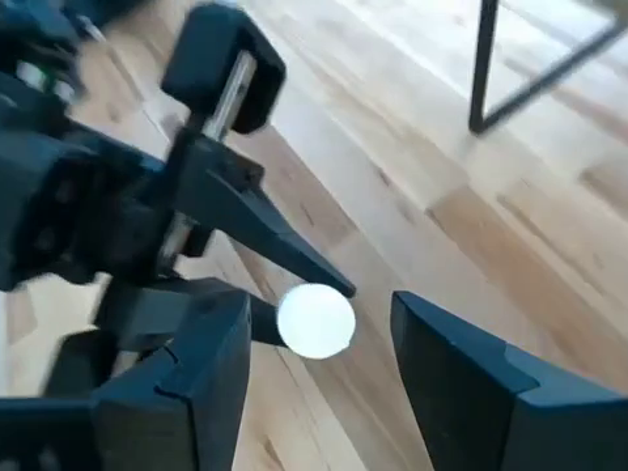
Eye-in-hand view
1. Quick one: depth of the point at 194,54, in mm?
157 mm.
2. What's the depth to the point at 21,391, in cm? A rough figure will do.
32 cm.
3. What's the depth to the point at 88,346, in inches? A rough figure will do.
7 in.
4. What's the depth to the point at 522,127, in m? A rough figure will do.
0.32 m.
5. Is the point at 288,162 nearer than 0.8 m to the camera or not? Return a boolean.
True
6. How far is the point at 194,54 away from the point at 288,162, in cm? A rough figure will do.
20 cm.
